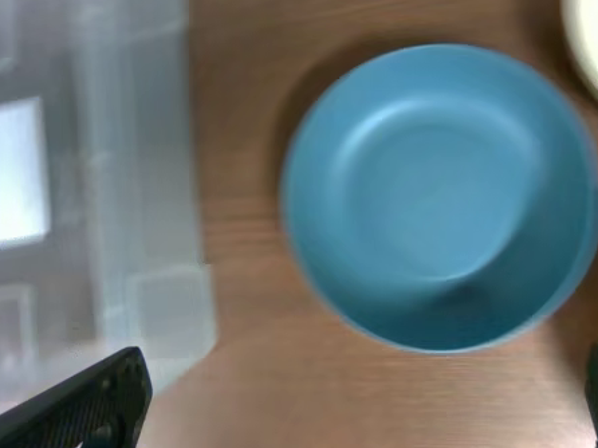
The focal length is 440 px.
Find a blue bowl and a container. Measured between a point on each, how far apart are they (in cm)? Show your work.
Blue bowl: pixel (443, 193), depth: about 32.6 cm
Container: pixel (73, 279), depth: about 37.5 cm
Gap in the image plane: about 31.9 cm
Depth gap = 37.5 - 32.6 = 4.9 cm
Distance = sqrt(gap in the image plane^2 + depth gap^2) = sqrt(31.9^2 + 4.9^2) = 32.3 cm
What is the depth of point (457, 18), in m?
0.338
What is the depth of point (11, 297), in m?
0.384
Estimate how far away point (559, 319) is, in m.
0.311
